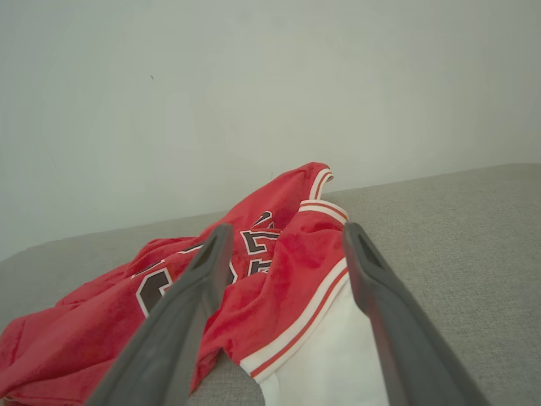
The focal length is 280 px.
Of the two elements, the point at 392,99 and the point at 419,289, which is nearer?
the point at 419,289

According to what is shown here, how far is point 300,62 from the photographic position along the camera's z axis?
52.4 cm

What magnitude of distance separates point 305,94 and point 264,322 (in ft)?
1.514

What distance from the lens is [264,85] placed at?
0.551m

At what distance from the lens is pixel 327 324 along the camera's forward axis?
0.626ft

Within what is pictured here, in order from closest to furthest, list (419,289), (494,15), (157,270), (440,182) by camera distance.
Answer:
(419,289) → (157,270) → (440,182) → (494,15)

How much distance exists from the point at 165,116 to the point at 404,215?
52.0cm

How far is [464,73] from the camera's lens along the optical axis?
1.560 feet

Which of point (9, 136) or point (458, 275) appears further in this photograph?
point (9, 136)

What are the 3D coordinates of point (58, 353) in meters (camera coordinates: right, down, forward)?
(-0.152, 0.108, 0.197)

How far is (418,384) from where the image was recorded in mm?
51

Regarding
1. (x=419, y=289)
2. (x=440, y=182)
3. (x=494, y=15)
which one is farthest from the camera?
(x=494, y=15)

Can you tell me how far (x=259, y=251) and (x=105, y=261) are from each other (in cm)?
26.5

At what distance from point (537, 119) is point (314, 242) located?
1.821 ft

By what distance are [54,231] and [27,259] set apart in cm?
32.9

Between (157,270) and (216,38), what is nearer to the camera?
(157,270)

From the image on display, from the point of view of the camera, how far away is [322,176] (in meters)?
0.344

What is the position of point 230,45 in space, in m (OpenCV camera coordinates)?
(-0.073, -0.291, 0.537)

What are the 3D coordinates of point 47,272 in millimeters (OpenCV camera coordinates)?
(-336, 104, 429)

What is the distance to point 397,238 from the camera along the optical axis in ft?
0.917

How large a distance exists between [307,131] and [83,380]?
50.9 cm

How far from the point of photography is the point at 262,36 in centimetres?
52.1

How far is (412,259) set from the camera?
245mm
